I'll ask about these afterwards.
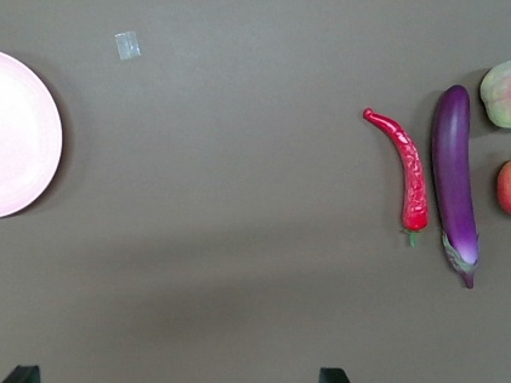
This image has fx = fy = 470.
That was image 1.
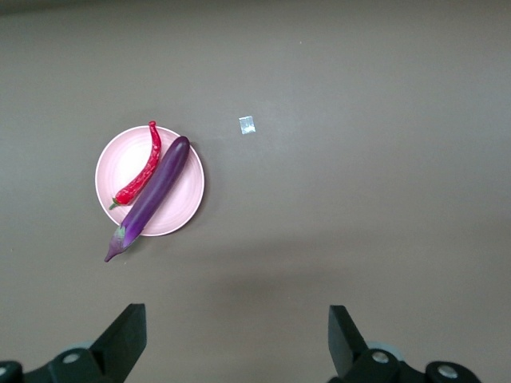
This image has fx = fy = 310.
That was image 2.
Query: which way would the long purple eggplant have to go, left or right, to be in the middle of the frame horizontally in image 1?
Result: left
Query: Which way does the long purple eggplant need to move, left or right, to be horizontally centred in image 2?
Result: right
